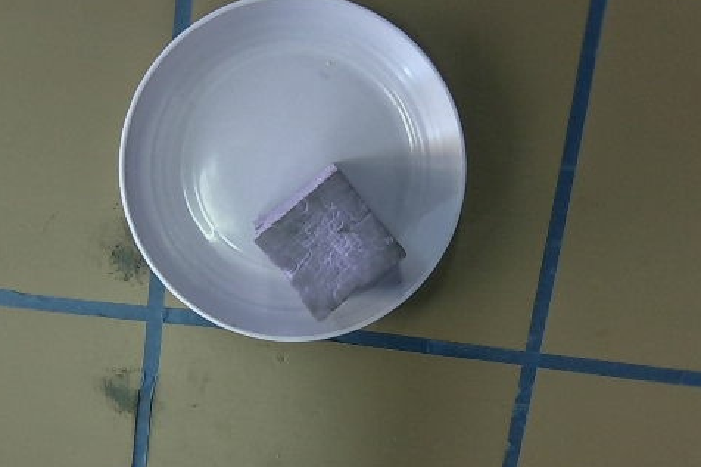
Question: Width across the purple block near (324, 237), please. (Unit: centimeters) Just the number.
Answer: 6.1

